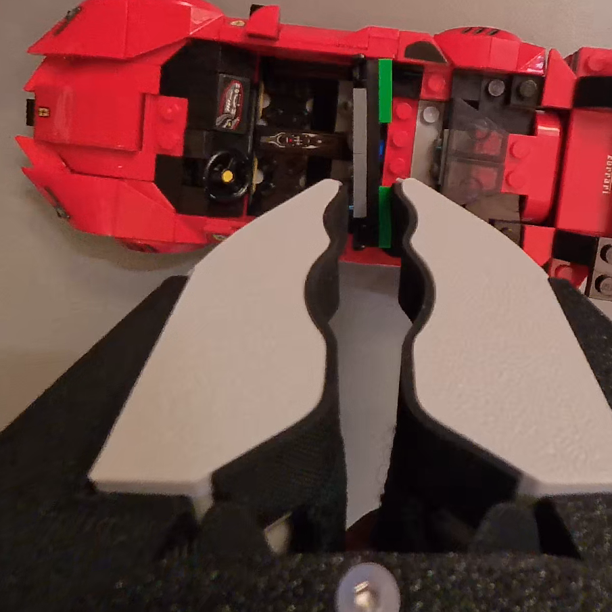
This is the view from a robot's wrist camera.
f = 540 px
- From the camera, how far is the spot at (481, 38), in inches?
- 5.0 in or so.
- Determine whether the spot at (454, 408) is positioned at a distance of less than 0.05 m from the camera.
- nope
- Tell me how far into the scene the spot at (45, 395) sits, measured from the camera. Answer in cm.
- Approximately 8.2 cm.
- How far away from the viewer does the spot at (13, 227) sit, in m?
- 0.190 m from the camera.
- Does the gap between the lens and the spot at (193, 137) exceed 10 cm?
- yep
